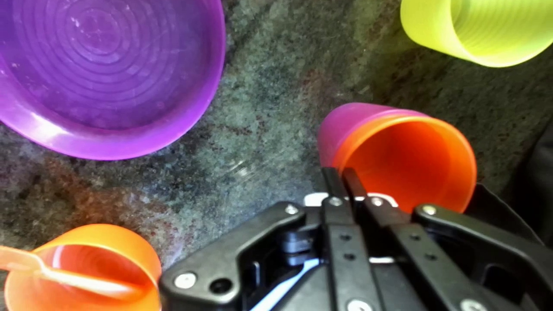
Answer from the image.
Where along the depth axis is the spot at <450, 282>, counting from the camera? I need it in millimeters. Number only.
76

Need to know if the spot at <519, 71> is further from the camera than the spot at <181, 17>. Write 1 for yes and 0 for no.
1

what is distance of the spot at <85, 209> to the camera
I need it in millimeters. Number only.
283

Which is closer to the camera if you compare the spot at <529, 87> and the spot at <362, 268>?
spot at <362, 268>

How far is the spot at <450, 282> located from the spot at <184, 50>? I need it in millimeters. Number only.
228

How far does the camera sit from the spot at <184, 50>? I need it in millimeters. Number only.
240

